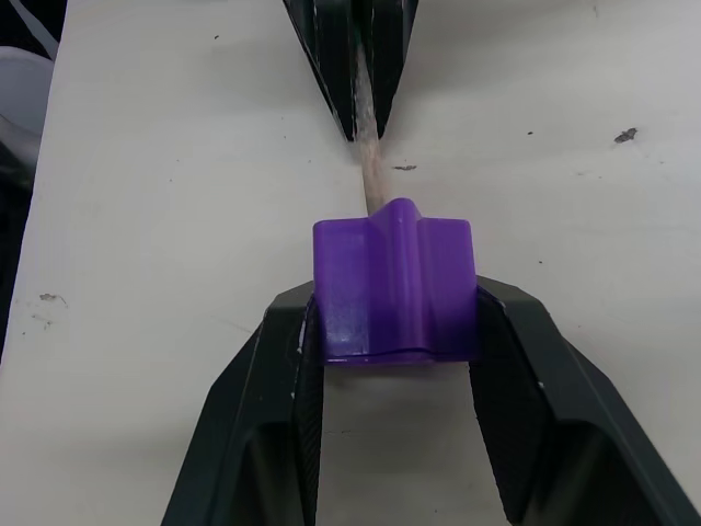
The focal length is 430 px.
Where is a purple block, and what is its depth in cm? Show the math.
Location: (395, 279)
Edges: (314, 284), (476, 277)
Apparent size = sqrt((476 - 314)^2 + (284 - 277)^2) = 162 px
True size: about 3.1 cm
Depth = focal length * true size / apparent size = 430 * 3.1 / 162 = 8.2 cm
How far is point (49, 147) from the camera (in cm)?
12.3
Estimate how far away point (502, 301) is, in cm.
7.6
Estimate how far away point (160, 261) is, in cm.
10.9
